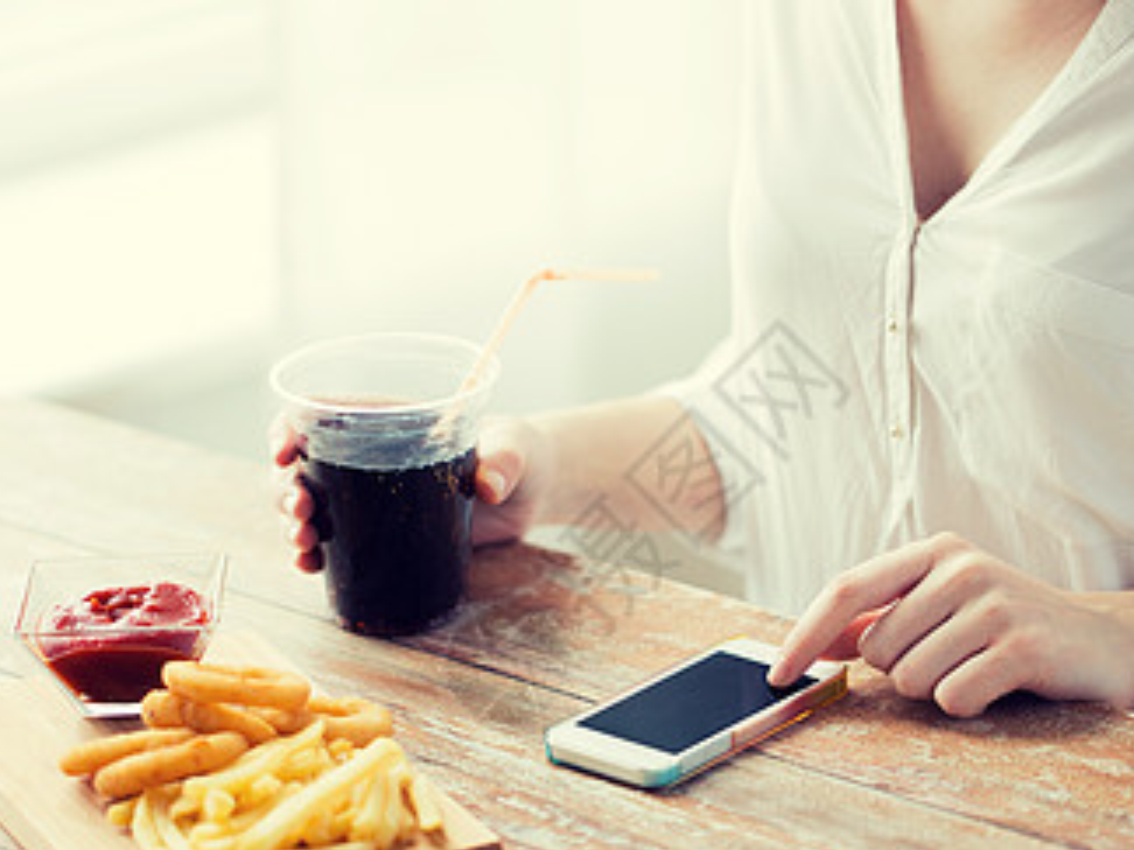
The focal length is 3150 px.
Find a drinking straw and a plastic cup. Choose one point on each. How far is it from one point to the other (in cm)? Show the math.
Drinking straw: at (516, 313), depth ≈ 132.6 cm
Plastic cup: at (390, 470), depth ≈ 126.7 cm
Difference across the image ≈ 8.3 cm
Depth difference = 132.6 − 126.7 = 5.9 cm
Distance = √(difference across the image² + depth difference²) = √(8.3² + 5.9²) = 10.2 cm
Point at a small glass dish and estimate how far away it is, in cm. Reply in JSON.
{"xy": [120, 624], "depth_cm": 119.1}
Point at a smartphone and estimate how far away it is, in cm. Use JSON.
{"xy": [691, 715], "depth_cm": 120.3}
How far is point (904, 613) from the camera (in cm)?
123.2
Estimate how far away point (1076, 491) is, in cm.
139.0
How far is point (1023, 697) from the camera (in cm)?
123.7
